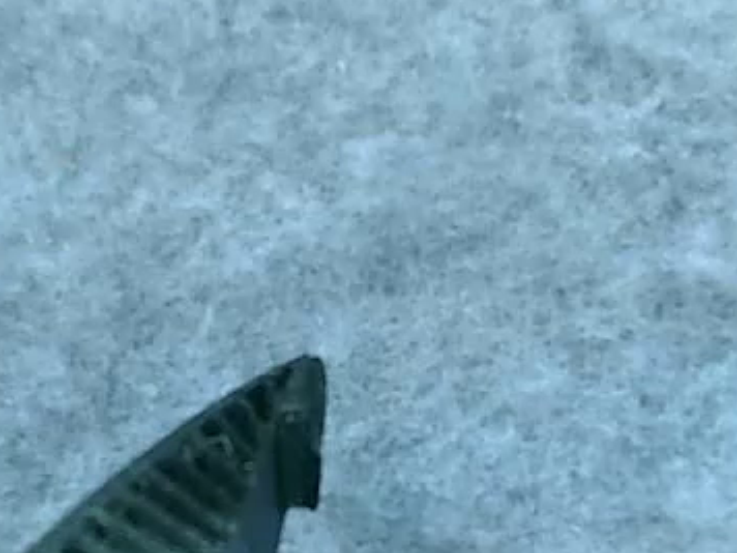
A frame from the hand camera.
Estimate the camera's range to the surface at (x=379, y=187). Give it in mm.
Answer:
That's 138mm.
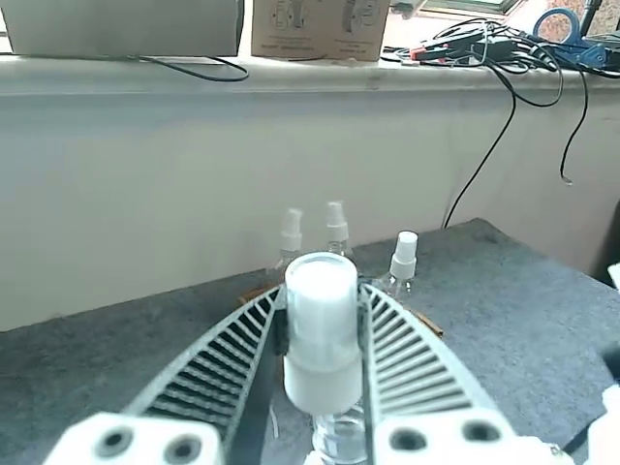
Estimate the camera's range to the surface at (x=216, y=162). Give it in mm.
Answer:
That's 507mm.
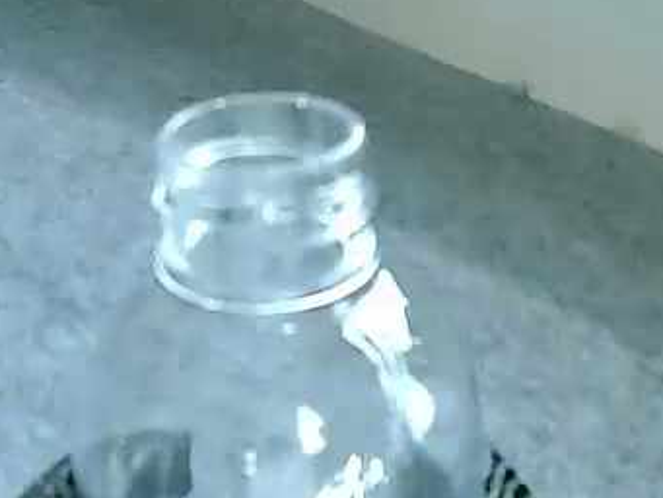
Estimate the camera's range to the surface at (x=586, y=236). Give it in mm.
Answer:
That's 375mm.
